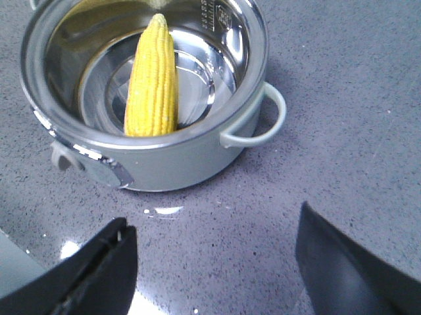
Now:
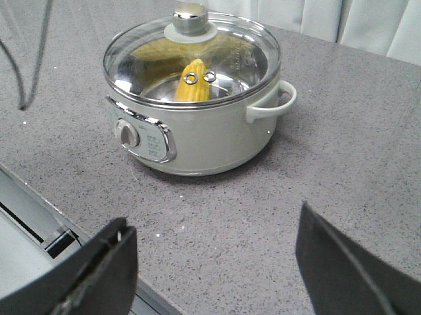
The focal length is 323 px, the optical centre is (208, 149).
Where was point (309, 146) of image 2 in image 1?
[296, 135]
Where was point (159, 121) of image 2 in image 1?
[106, 156]
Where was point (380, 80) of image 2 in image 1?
[391, 29]
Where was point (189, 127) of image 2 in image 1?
[146, 164]
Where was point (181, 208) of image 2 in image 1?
[147, 227]
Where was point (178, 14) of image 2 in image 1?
out of view
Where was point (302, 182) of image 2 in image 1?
[285, 188]
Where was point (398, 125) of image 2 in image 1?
[403, 103]
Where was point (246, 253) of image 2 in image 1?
[219, 285]
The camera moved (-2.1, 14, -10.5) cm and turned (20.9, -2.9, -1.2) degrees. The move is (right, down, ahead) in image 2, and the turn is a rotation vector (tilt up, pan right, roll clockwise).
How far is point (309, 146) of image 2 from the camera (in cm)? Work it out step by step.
In image 1: (296, 135)
Lens distortion: small
Without the rotation = (296, 135) rotated by (-20.9, 2.9, 1.2) degrees = (318, 260)
Disparity in y = 260 - 146 = 114 px
Pixels from centre = 260 - 149 = 111 px
Depth = (focal length * move down - pixels from centre * move ahead) / disparity = (323 * 14 - 111 * (-10.5)) / 114 = (4522 - (-1165.5)) / 114 = 5687.5 / 114 = 49.9 cm
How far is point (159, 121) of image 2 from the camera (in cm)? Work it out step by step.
In image 1: (106, 156)
Lens distortion: small
Without the rotation = (106, 156) rotated by (-20.9, 2.9, 1.2) degrees = (115, 277)
Disparity in y = 277 - 121 = 156 px
Pixels from centre = 277 - 149 = 128 px
Depth = (focal length * move down - pixels from centre * move ahead) / disparity = (323 * 14 - 128 * (-10.5)) / 156 = (4522 - (-1344)) / 156 = 5866 / 156 = 37.6 cm
